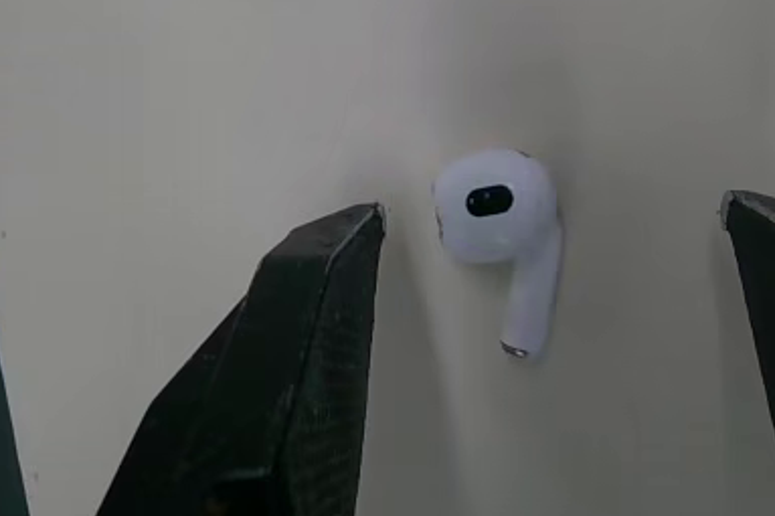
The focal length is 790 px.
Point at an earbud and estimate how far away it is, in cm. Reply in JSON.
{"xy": [494, 197], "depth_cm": 10.9}
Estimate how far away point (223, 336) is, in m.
0.079
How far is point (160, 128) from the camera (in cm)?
10.8
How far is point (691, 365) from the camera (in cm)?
11.4
